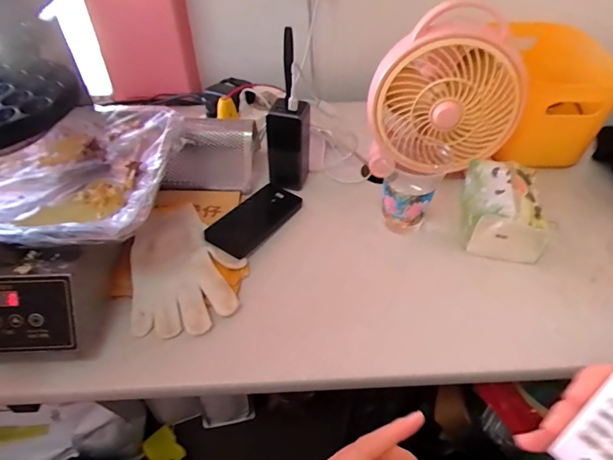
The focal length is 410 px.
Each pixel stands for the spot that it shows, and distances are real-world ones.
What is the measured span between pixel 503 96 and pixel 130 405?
0.69 meters

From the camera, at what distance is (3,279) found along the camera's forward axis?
15.73 inches

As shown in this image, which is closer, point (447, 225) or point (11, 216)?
point (11, 216)

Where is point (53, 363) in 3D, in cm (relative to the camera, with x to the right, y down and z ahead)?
(-27.0, 14.2, 43.4)

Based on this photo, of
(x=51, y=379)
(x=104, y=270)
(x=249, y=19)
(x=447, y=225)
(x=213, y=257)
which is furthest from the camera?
(x=249, y=19)

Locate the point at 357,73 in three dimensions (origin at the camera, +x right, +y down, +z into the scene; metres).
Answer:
(0.120, -0.369, 0.982)

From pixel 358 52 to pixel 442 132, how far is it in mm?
452

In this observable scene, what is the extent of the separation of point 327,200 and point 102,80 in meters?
0.49

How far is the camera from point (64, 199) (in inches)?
18.84

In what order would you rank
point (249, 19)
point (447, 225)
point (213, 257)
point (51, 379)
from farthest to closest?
point (249, 19)
point (447, 225)
point (213, 257)
point (51, 379)

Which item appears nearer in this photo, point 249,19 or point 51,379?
point 51,379

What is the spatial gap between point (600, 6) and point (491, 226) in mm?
960

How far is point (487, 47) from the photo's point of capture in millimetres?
535

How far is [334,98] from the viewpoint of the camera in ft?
3.17

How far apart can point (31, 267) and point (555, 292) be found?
1.985ft

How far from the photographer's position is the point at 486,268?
22.05 inches

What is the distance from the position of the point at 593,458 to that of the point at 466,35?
1.593 ft

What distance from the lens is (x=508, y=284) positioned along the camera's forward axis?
0.55 meters

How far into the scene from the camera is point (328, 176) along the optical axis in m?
0.67

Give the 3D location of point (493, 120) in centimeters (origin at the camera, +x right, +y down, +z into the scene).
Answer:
(26.2, -15.3, 58.7)

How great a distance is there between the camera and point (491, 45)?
535 millimetres

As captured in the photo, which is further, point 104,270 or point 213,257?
point 213,257

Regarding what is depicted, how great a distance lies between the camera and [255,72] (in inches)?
43.44
